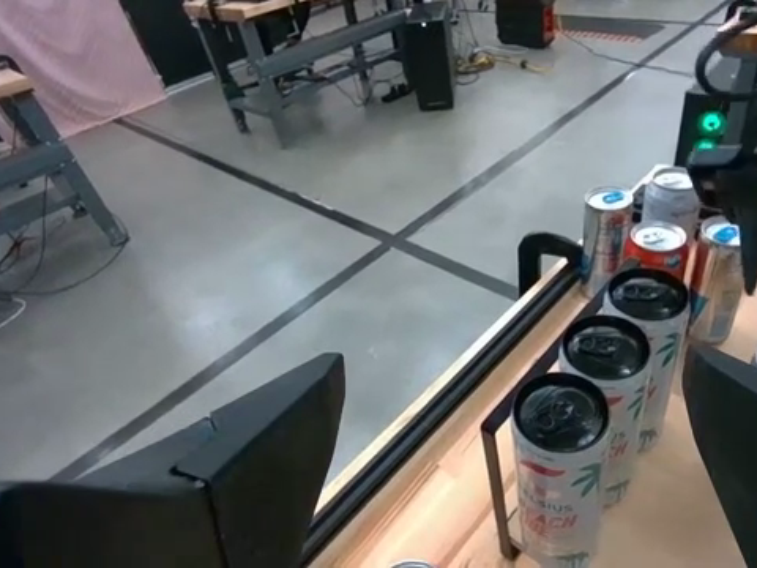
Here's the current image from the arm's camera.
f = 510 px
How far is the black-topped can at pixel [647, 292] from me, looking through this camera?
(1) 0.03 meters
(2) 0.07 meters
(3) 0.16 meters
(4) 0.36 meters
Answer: 4
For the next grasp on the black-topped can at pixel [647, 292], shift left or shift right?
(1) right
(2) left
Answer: 1
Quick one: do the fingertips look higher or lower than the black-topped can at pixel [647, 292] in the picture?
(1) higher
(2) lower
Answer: 2
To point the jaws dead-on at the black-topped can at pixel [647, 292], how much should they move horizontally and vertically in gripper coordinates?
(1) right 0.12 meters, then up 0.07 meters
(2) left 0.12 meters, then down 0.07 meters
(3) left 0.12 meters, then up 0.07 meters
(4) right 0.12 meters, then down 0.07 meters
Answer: 4
